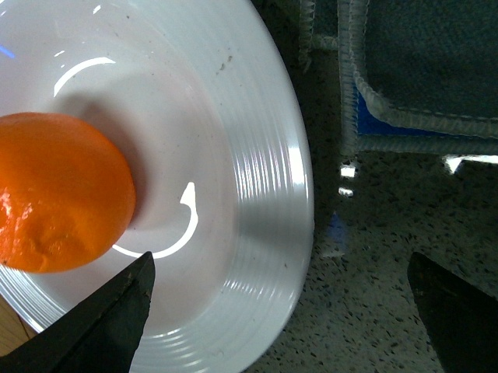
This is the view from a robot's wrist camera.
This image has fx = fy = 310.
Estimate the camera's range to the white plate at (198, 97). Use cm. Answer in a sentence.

It's about 12.2 centimeters away.

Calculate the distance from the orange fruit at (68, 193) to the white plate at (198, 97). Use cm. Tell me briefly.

Somewhere around 6.2 centimeters.

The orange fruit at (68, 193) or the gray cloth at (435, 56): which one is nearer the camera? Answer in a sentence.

That's the gray cloth.

